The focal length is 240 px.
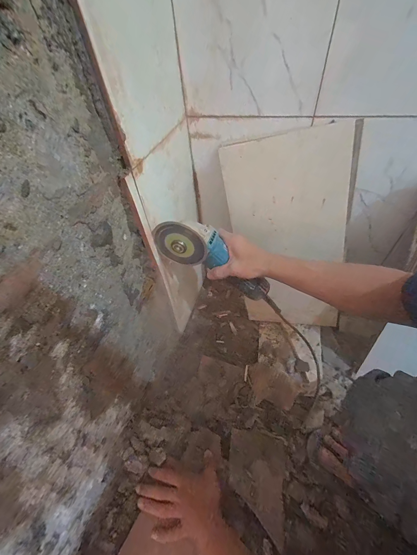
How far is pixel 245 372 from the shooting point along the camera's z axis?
65.9 centimetres

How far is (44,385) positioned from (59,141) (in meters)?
0.28

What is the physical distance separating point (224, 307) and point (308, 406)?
37.2cm

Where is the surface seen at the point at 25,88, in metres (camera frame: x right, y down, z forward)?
(-0.165, -0.171, 0.215)

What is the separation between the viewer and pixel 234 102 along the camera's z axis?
0.46m

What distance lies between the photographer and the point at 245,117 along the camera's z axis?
470mm

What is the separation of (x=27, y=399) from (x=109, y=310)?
0.500 ft

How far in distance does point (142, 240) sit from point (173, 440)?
456 millimetres

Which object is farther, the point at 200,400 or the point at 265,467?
the point at 200,400

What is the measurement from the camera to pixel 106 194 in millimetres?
339

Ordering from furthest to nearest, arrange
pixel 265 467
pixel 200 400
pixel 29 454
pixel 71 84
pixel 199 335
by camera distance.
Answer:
pixel 199 335
pixel 200 400
pixel 265 467
pixel 29 454
pixel 71 84

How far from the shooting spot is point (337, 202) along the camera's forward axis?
48.8 centimetres

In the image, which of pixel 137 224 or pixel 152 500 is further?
pixel 152 500

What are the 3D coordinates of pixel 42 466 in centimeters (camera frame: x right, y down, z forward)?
(-21.7, 24.7, 31.2)

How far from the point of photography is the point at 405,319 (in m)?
0.39

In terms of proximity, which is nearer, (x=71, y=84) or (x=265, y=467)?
(x=71, y=84)

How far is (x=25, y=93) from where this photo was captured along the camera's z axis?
0.22 m

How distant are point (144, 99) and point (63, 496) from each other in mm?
611

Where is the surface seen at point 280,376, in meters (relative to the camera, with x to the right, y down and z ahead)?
(0.188, 0.261, 0.626)

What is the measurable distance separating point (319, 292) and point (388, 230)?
28.7 cm

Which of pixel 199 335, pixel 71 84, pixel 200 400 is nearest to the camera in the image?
pixel 71 84

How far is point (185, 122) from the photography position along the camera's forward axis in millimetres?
498

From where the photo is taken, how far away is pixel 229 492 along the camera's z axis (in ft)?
1.58
